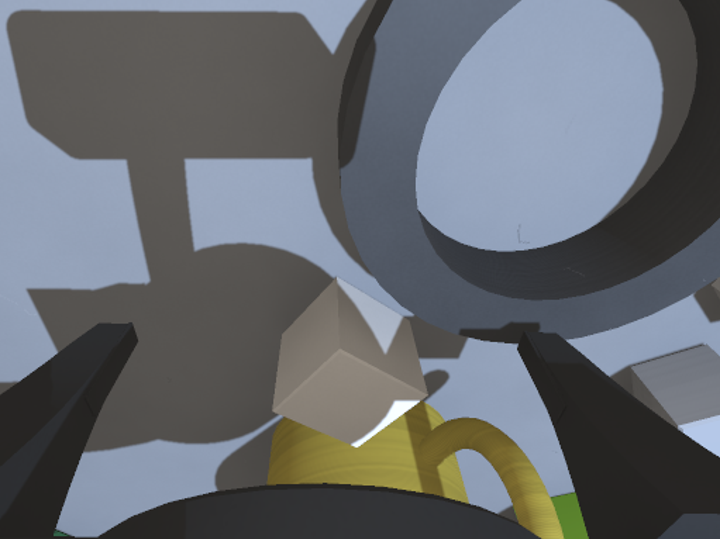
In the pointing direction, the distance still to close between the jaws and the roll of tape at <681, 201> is 17 mm.
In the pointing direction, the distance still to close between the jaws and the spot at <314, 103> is 28 mm.
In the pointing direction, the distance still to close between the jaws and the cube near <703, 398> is 10 mm.
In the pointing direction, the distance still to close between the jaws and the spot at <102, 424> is 25 mm.
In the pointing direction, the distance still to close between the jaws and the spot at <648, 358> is 30 mm.
